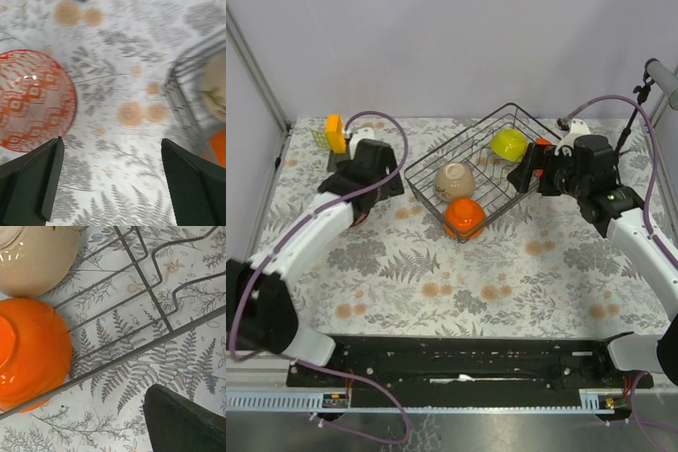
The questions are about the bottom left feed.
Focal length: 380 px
what is distance of the beige bowl at x=24, y=237 to the camera
13.1 inches
Give me the range from the camera to the dish rack at x=119, y=281.
15.5 inches
How far away does the spot at x=125, y=309 sit from the point where this was shot?
15.2 inches
How far away does the spot at x=41, y=395 sit from the point where this was shot?
13.1 inches
what is distance of the spot at x=56, y=256 to the camera
13.9 inches
What depth does the camera see the spot at x=83, y=396 at?
15.0 inches
Tell me the distance from the viewpoint to the spot at x=6, y=260.
13.3 inches
The spot at x=150, y=331 is how far from the camera?
14.8 inches
